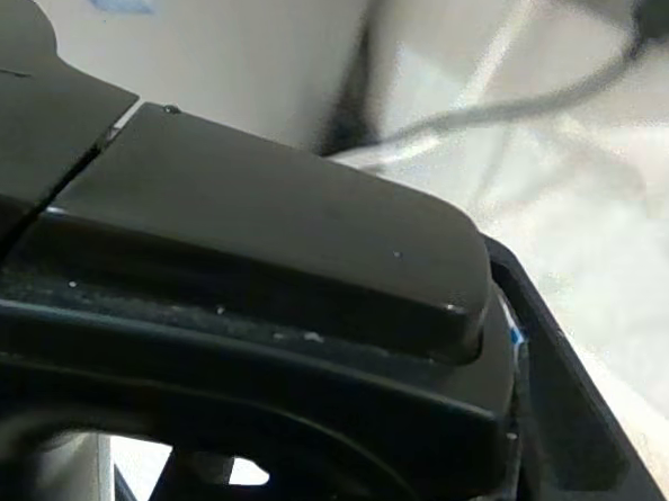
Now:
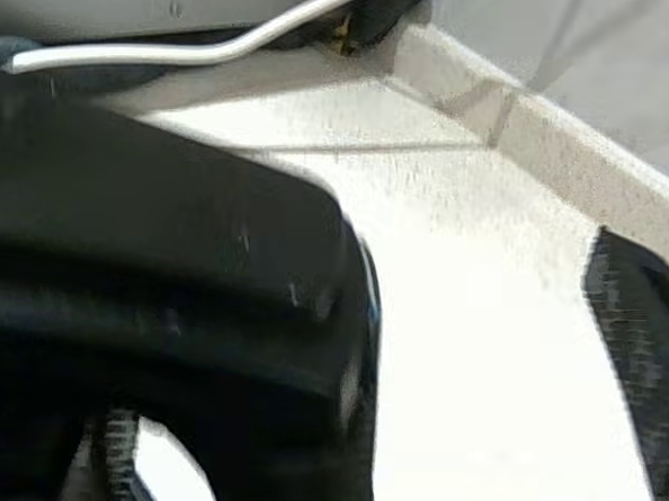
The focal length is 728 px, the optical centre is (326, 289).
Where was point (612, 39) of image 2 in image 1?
[508, 220]
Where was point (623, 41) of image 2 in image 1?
[515, 222]
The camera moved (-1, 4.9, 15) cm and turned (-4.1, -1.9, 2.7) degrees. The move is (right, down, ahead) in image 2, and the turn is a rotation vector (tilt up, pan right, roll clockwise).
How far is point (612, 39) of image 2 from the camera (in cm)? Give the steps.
Same point in image 1: (508, 220)
Lens distortion: small
Without the rotation = (508, 220) rotated by (4.1, 1.9, -2.7) degrees = (531, 157)
Disparity in y = 157 − 39 = 118 px
Pixels from centre = 157 − 289 = -132 px
Depth = (focal length × move down − pixels from centre × move ahead) / disparity = (728 × 4.9 − (-132) × 15) / 118 = (3567.2 − (-1980)) / 118 = 5547.2 / 118 = 47.0 cm
